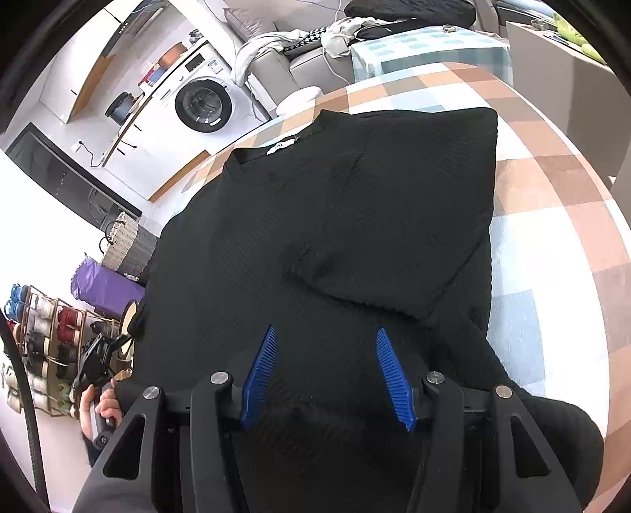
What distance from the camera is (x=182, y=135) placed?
1.798 meters

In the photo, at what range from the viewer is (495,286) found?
0.138m

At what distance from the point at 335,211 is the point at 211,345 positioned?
0.611ft

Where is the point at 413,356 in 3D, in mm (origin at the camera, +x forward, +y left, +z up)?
(91, -36, -35)

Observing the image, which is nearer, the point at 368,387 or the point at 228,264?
the point at 368,387

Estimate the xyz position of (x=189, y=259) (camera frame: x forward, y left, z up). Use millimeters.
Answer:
(316, 203, 18)

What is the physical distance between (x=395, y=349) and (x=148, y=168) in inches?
126.23

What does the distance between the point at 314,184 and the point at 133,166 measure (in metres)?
3.158

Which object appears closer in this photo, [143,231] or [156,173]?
[143,231]

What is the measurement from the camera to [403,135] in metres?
0.230

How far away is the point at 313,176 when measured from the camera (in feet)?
0.865

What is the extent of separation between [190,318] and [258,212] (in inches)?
6.11

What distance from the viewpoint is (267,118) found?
172.1cm

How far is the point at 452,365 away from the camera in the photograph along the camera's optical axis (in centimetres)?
12.6

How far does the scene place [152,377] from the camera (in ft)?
0.775

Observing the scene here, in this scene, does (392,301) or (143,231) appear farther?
(143,231)

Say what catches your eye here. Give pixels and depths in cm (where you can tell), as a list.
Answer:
- shoe rack (43,347)
- woven basket (126,245): 115.1 cm
- grey sofa (276,59)
- checked tablecloth (552,221)
- washing machine (203,105): 154.6 cm
- purple bag (107,284)

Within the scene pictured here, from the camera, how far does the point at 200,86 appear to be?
4.113 feet
